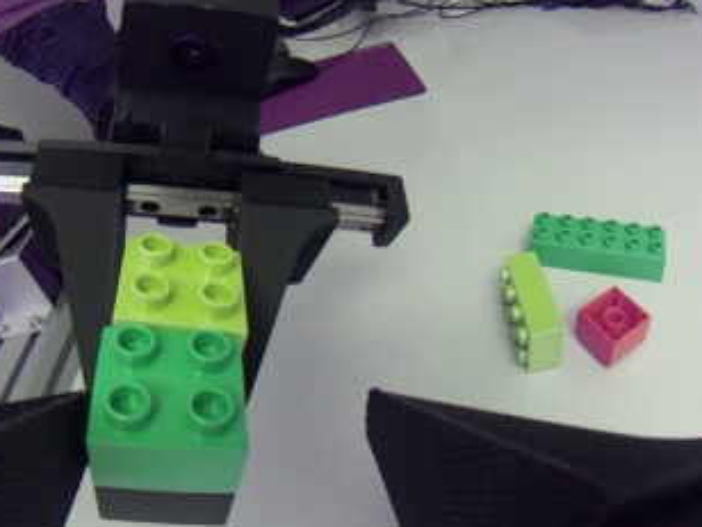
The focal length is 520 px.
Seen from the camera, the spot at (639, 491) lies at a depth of two inches.
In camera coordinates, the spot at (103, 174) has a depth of six inches.
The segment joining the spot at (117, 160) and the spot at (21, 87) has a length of seventy-seven inches.
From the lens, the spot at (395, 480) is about four inches away.
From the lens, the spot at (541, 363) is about eleven inches away.
